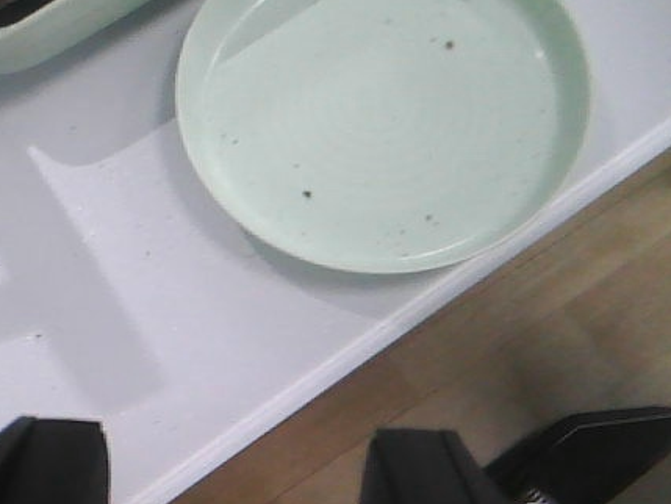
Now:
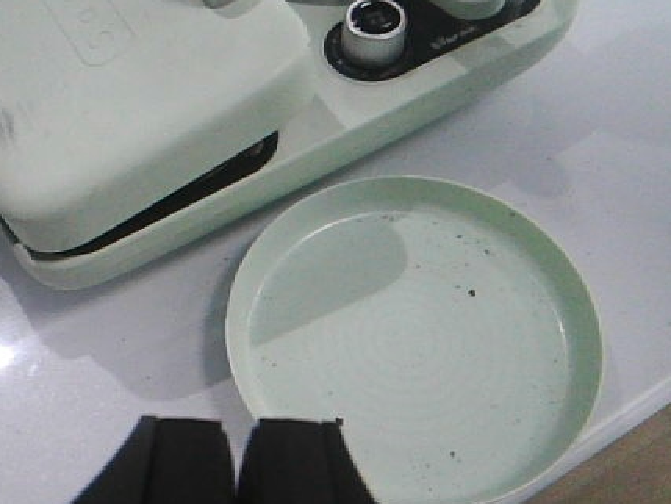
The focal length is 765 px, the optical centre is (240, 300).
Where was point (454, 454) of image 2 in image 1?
[430, 217]
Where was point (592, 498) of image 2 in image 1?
[610, 290]
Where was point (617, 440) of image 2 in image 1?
[607, 191]
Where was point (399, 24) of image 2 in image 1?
out of view
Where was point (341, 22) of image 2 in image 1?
out of view
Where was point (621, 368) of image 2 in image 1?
[616, 112]
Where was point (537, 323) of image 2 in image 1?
[522, 69]
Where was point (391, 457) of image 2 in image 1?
[361, 227]
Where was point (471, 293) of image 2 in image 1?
[448, 46]
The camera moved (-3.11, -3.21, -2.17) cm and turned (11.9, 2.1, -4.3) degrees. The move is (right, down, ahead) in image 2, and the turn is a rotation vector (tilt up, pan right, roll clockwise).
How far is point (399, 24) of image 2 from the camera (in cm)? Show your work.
Same point in image 1: out of view, so can't triangulate
Depth by eye ~ 39.6 cm
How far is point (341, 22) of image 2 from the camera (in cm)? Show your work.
Same point in image 1: out of view, so can't triangulate
Depth by eye ~ 41.8 cm
